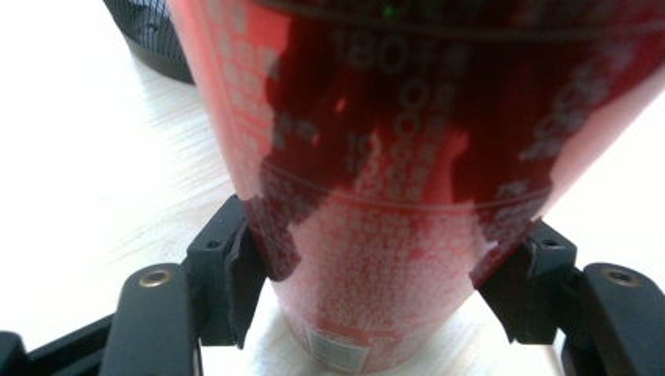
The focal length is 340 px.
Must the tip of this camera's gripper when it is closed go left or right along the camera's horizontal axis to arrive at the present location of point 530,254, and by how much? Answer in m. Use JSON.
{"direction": "right", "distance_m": 0.032}

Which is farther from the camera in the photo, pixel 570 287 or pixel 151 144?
pixel 151 144

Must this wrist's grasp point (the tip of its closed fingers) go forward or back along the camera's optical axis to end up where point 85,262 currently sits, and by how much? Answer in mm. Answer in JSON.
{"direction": "forward", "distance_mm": 23}

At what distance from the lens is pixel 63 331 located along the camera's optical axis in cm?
12.1

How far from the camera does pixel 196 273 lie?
0.228ft

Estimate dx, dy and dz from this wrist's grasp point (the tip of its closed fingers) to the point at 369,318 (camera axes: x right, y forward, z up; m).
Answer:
(-0.002, -0.045, -0.019)

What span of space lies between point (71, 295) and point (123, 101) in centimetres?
11.5

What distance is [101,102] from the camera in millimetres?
194

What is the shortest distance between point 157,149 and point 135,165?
0.013m

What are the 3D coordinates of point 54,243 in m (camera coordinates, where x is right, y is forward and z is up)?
(-0.117, 0.141, -0.023)

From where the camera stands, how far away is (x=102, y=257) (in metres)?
0.138

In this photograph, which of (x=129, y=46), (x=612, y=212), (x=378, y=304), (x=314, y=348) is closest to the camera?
(x=378, y=304)

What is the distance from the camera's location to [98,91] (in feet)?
0.655

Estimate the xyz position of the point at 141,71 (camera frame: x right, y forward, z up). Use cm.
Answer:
(-12.0, 21.3, 7.4)

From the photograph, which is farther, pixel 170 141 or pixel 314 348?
pixel 170 141

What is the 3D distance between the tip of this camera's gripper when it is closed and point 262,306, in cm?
5.4

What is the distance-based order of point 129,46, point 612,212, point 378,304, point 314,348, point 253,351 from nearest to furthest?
point 378,304 → point 314,348 → point 253,351 → point 612,212 → point 129,46

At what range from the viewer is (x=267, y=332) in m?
0.124

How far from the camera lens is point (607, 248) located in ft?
0.496

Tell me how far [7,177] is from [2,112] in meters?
0.053

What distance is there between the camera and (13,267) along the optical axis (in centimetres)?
13.4

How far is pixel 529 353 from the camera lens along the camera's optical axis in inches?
4.86

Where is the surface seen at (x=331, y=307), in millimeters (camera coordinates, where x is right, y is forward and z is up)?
(0, 69, -24)

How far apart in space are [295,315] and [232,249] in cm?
2.5

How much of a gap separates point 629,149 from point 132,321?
245 millimetres

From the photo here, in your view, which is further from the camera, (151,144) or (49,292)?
(151,144)

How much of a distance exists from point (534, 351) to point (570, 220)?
0.226 ft
